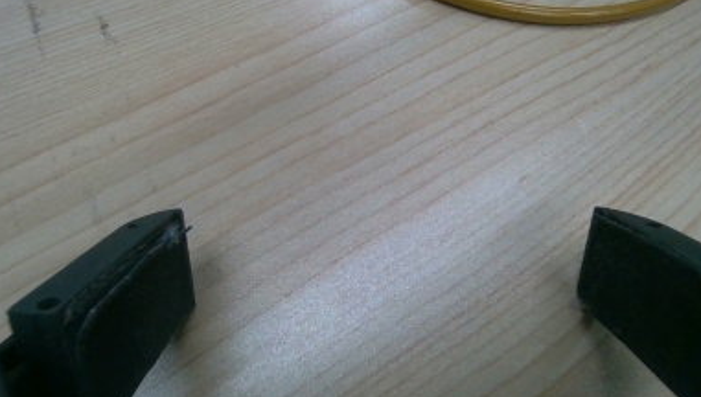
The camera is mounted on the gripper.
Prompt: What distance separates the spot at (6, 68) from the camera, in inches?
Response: around 6.3 inches

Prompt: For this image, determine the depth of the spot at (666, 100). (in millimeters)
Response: around 166 millimeters

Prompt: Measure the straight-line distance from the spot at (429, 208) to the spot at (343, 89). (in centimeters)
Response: around 6.0 centimeters

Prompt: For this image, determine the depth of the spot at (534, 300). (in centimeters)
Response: around 13.0 centimeters

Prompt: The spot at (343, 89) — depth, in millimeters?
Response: around 161 millimeters

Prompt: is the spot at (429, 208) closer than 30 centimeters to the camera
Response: yes

